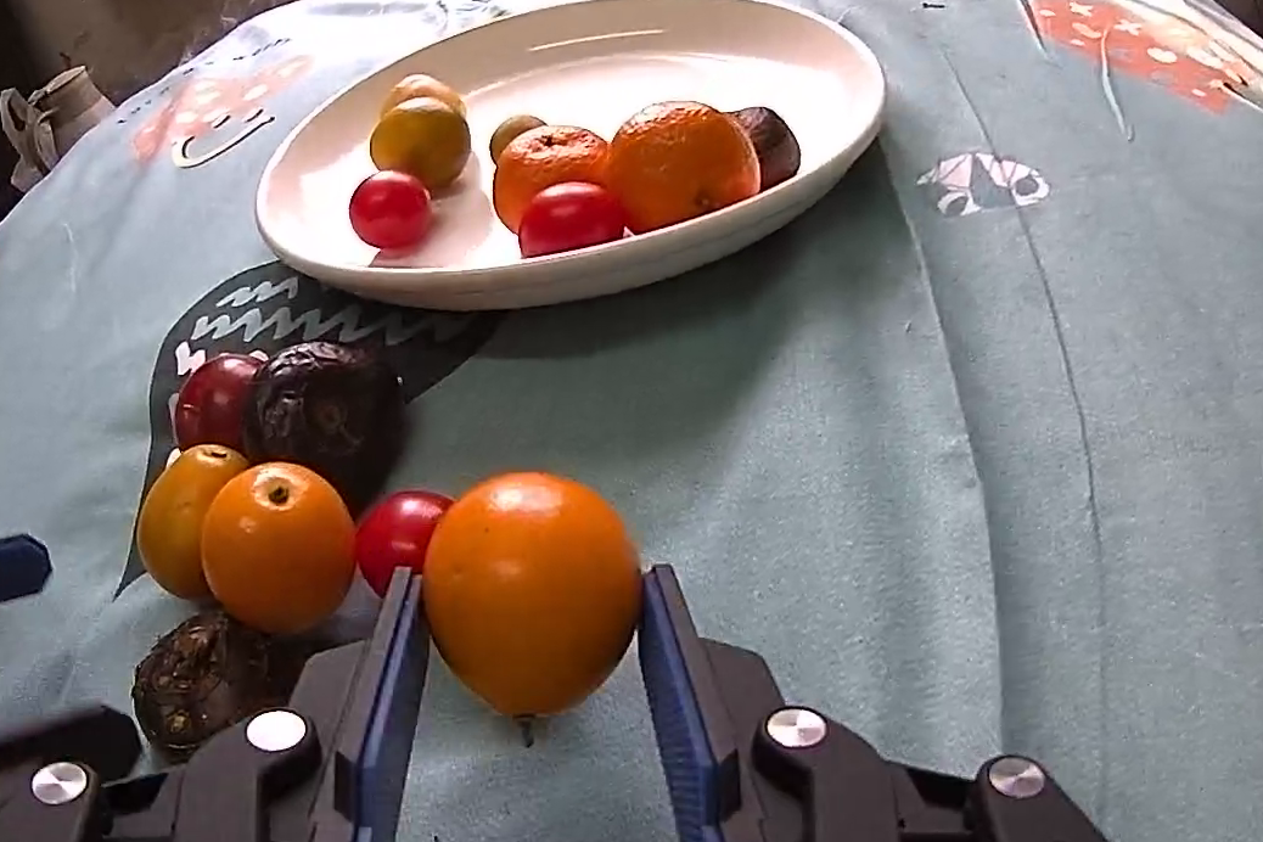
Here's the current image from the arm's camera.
[request] From which side of the photo should a sideways-moving cover start so that the dark wrinkled fruit located at column 329, row 404 stays visible longer than the orange located at column 532, row 591, right or left?
[A] right
[B] left
[reply] A
[request] Pulling a blind down over this picture from the top, which disappears first: the dark wrinkled fruit located at column 329, row 404 or the red tomato located at column 565, row 218?
[A] the red tomato
[B] the dark wrinkled fruit
[reply] A
[request] Were this image turned on its side clockwise, would the dark wrinkled fruit located at column 329, row 404 be shown below or above the red tomato located at column 565, row 218?
[A] above
[B] below
[reply] A
